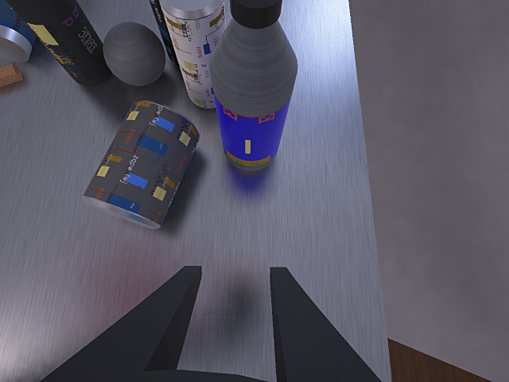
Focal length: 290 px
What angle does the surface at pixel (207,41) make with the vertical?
~0°
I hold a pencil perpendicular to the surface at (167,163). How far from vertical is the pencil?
~51°
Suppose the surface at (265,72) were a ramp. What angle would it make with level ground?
~63°
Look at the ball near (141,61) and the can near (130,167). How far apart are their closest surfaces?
~1.8 in
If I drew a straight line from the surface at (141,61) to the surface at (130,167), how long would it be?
~5.3 in
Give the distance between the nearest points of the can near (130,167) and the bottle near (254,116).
~0.9 in
